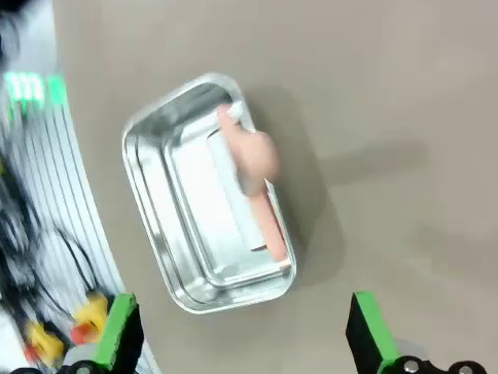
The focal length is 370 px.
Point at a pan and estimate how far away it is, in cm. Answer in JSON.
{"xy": [204, 193], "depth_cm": 37.1}
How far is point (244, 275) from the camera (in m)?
0.358
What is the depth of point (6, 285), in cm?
77.1
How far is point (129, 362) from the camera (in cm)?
11.0
